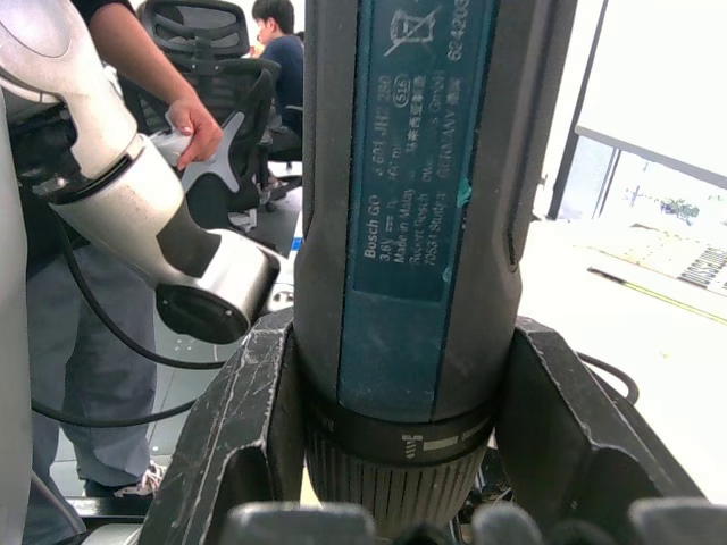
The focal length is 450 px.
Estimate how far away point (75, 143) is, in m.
0.229
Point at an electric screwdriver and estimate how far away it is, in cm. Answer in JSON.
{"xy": [429, 93], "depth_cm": 5.6}
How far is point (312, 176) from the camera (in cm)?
6.4
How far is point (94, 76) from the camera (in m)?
0.229
